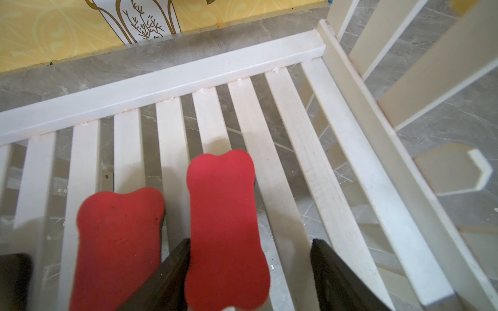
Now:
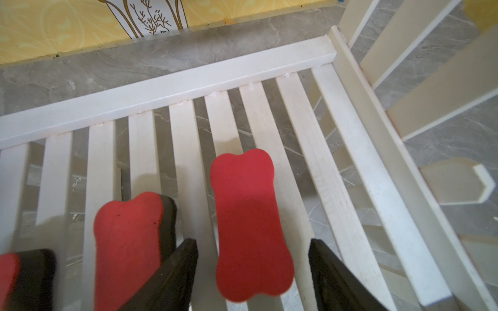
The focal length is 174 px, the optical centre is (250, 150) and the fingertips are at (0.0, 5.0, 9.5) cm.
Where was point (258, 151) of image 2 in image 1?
[239, 151]
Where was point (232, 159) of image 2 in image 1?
[210, 159]
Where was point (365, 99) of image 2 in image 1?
[355, 90]
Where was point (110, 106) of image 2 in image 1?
[95, 104]
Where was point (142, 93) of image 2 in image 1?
[128, 90]
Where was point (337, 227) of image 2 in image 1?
[330, 224]
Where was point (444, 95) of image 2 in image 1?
[433, 79]
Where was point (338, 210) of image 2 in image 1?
[331, 205]
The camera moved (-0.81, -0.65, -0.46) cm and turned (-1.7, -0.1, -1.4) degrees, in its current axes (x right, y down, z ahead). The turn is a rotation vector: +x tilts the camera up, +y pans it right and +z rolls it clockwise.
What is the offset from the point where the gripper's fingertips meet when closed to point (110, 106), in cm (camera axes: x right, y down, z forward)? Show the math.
Same point in image 1: (95, 104)
Lens distortion: small
With the camera's turn undone = (95, 104) rotated by (1.7, 0.1, 1.4) degrees = (95, 95)
Shift in x = 95 - 110 = -15 px
Pixels from centre = 95 - 250 = -155 px
Depth = (focal length * move right - pixels from centre * move ahead) / shift = (174 * (-0.81) - (-155) * (-0.46)) / (-15) = (-140.94 - 71.3) / (-15) = -212.24 / (-15) = 14.1 cm
Right of the camera ≈ -11.4 cm
Down from the camera ≈ -3.4 cm
Offset = (right, down, depth) - fingertips = (-11.4, -3.4, 14.1) - (0.0, 5.0, 9.5) = (-11.4, -8.4, 4.6) cm
Between the fingers? no
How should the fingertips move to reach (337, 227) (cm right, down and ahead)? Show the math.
Same point in image 1: (330, 224)
Lens distortion: small
With the camera's turn undone = (330, 224) rotated by (1.7, 0.1, 1.4) degrees = (328, 220)
Shift in x = 328 - 337 = -9 px, too small to triangulate
Depth ≈ 11.1 cm
Right of the camera ≈ 5.6 cm
Down from the camera ≈ 4.6 cm
Offset = (right, down, depth) - fingertips = (5.6, 4.6, 11.1) - (0.0, 5.0, 9.5) = (5.6, -0.4, 1.6) cm
Between the fingers? no
